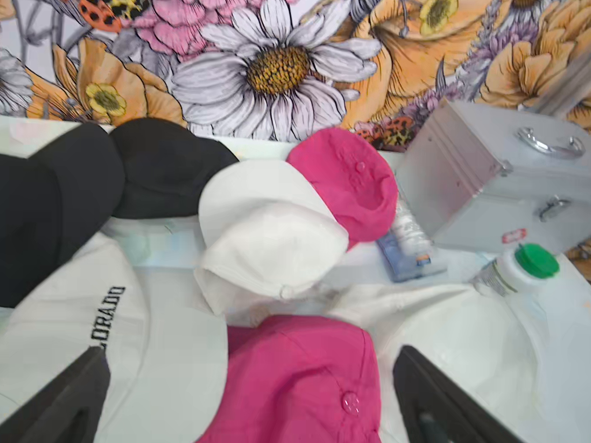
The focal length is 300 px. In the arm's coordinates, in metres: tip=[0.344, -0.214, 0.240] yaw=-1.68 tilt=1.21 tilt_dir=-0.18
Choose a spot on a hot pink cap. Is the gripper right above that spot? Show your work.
Hot pink cap: pixel (350, 176)
Spot straight below the gripper: (211, 435)
Gap right in the picture ≈ 0.190 m
Gap up in the picture ≈ 0.310 m
Picture right, in the arm's axes = (cos(yaw), sin(yaw)) = (cos(-1.68), sin(-1.68)) = (-0.109, -0.994)
Picture up, in the arm's axes = (-sin(yaw), cos(yaw)) = (0.994, -0.109)
Move = gap right × picture right + gap up × picture up = 0.190 × (-0.109, -0.994) + 0.310 × (0.994, -0.109) = (0.287, -0.223) m
New position = tip + move = (0.344, -0.214) + (0.287, -0.223) = (0.631, -0.437) m
Distance to move = √(0.287² + (-0.223)²) = 0.363 m
Lined up (within 0.02 m)? 0.363 ≥ 0.02, so no
